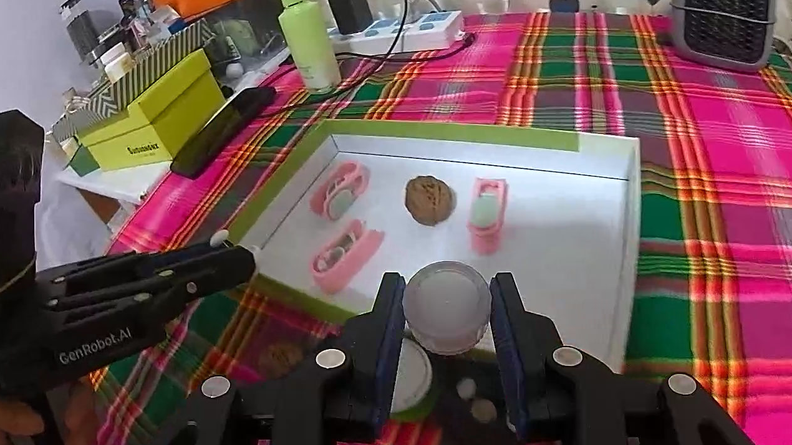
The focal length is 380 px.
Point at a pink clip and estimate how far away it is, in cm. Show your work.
Location: (350, 250)
Edge pixels: (331, 240), (360, 269)
Span in the image = √((360 − 331)² + (269 − 240)²) = 41 px
Real span ≈ 2.5 cm
Depth = focal length × real span ÷ span in the image = 380 × 2.5 ÷ 41 = 23.2 cm
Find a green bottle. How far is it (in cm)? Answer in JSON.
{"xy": [302, 22], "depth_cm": 37.6}
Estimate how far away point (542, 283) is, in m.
0.196
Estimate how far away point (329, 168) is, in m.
0.312
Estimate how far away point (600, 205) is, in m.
0.223
